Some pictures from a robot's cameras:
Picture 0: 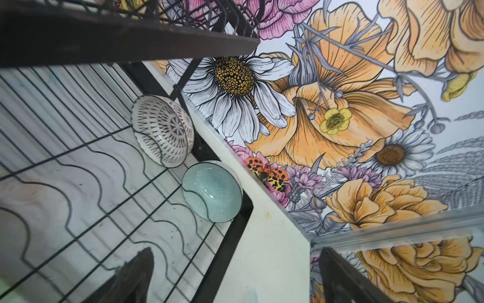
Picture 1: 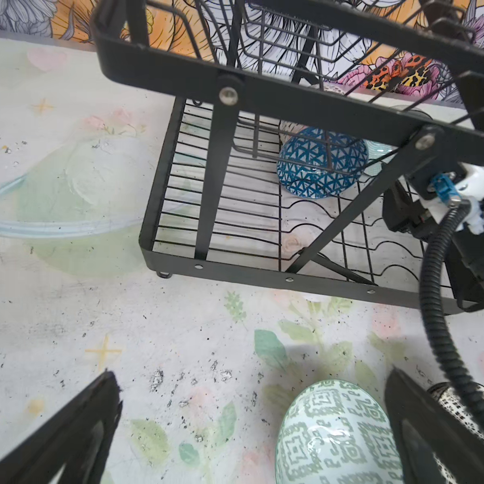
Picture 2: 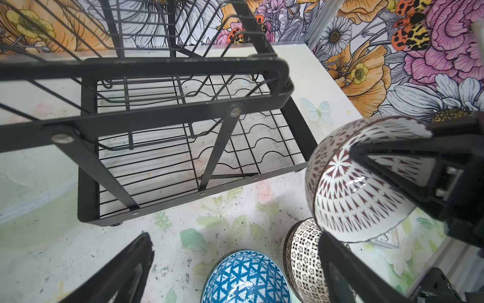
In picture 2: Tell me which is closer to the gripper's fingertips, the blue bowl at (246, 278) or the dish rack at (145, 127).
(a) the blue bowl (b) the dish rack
b
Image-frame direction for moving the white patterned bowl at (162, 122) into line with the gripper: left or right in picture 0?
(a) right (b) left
a
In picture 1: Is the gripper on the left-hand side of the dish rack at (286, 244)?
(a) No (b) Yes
b
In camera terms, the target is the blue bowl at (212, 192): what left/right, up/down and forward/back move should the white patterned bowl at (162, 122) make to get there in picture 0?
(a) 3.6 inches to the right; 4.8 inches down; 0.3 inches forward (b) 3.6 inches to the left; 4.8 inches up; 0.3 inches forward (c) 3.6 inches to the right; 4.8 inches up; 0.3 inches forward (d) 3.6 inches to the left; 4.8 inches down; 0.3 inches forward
a
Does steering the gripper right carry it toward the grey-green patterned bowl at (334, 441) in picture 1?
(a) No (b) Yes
b
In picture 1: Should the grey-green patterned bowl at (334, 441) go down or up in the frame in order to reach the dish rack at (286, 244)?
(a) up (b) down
a
